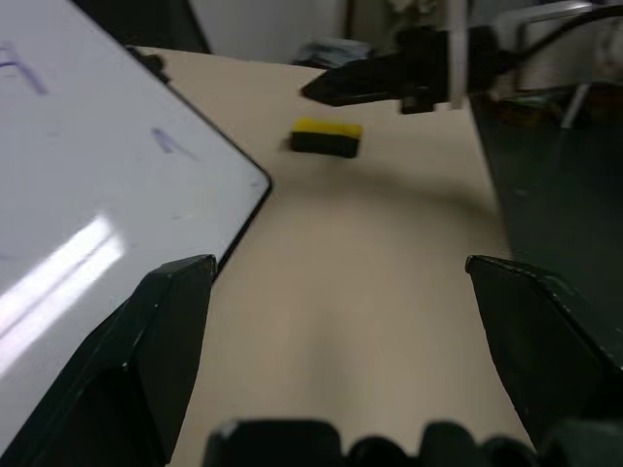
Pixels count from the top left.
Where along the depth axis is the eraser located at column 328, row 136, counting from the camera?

roughly 356 mm

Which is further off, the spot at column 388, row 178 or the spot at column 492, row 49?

the spot at column 388, row 178

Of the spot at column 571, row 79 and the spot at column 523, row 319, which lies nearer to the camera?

the spot at column 523, row 319

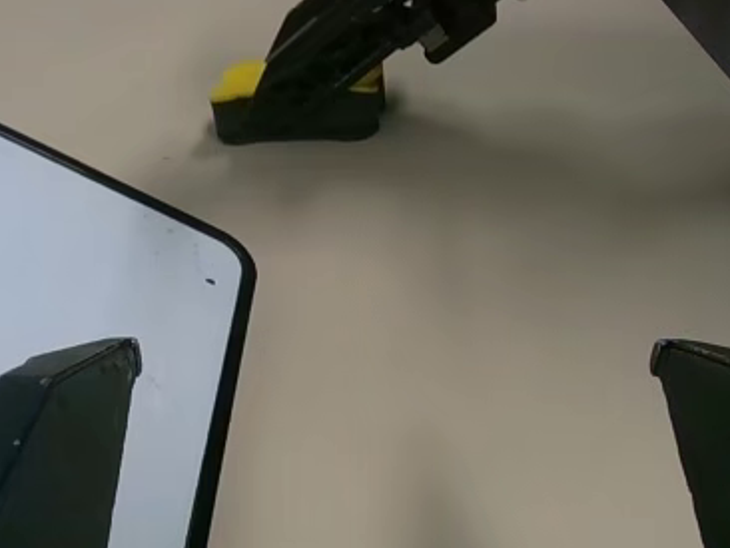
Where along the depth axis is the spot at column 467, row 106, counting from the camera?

roughly 332 mm

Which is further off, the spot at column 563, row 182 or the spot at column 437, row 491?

the spot at column 563, row 182

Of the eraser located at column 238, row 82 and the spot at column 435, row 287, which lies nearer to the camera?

the spot at column 435, row 287

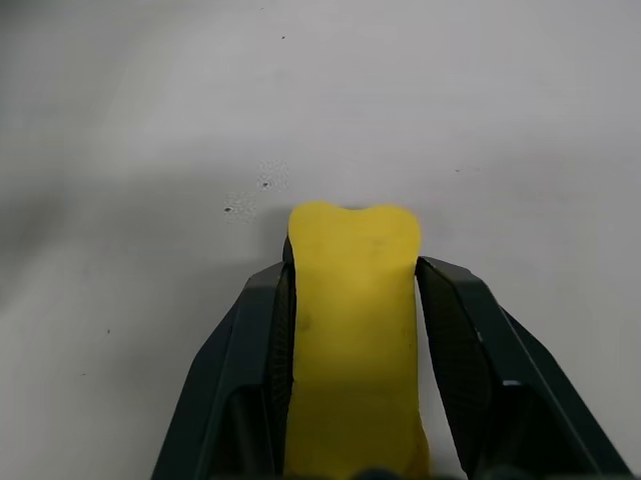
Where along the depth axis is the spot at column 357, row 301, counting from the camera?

roughly 90 mm

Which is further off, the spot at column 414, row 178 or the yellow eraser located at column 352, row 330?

the spot at column 414, row 178

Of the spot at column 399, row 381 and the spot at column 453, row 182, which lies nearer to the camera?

the spot at column 399, row 381

